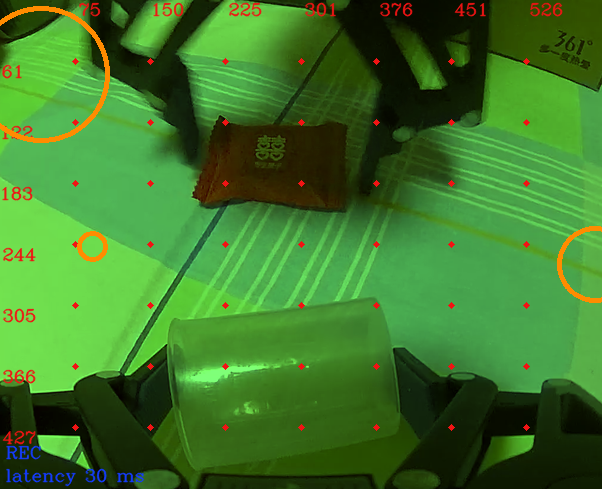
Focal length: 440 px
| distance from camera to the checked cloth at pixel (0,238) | 20.1 cm |
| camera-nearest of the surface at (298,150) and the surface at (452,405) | the surface at (452,405) |
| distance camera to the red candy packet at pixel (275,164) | 20.8 cm |
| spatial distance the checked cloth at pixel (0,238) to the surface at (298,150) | 16.7 cm |
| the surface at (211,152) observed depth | 21.3 cm |
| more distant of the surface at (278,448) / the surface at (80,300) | the surface at (80,300) |
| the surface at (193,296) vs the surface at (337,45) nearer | the surface at (193,296) |
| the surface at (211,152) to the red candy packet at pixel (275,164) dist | 3.4 cm |
